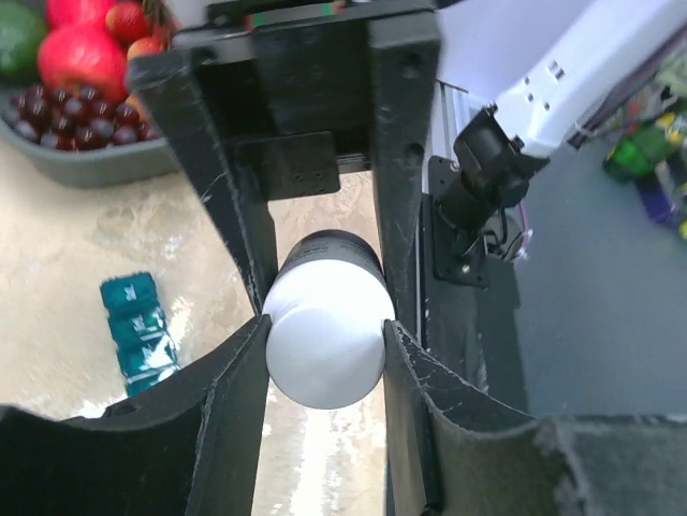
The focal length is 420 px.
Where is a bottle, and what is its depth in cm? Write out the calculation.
Location: (659, 139)
Edge pixels: (639, 125), (663, 160)
Size in pixels = √((663 - 639)² + (160 - 125)²) = 42 px
Physical size ≈ 6.8 cm
Distance from the camera = focal length × physical size / size in pixels = 420 × 6.8 / 42 = 68.0 cm
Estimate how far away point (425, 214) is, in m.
0.524
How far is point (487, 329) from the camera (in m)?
0.460
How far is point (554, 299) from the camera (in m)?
0.518
